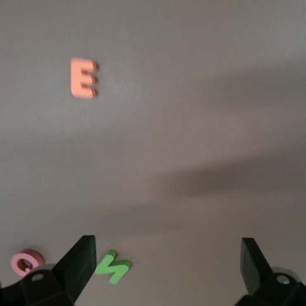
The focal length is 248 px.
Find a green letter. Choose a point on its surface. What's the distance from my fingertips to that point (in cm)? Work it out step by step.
Where the fingertips would meet: pixel (168, 249), depth: about 16.4 cm
Green letter: pixel (113, 267), depth: about 27.4 cm
Ahead = object depth - fingertip depth = 27.4 - 16.4 = 11.0 cm
Right of the fingertips: about -6.9 cm
Down from the fingertips: about 6.2 cm
Total distance = sqrt(ahead^2 + right^2 + down^2) = sqrt(11.0^2 + (-6.9)^2 + 6.2^2) = 14.4 cm
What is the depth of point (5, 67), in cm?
22.8
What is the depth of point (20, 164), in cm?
25.3
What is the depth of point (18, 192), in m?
0.262
